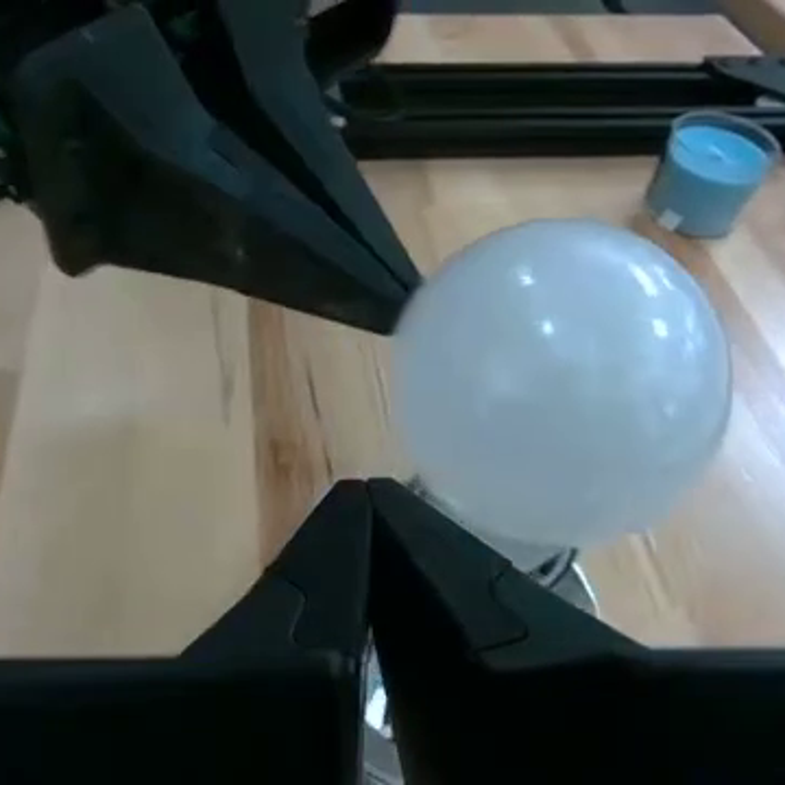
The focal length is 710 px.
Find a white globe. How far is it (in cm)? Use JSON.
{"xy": [565, 369], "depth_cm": 10.9}
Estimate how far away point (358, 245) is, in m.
0.137
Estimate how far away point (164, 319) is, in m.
0.308
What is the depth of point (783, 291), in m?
0.335
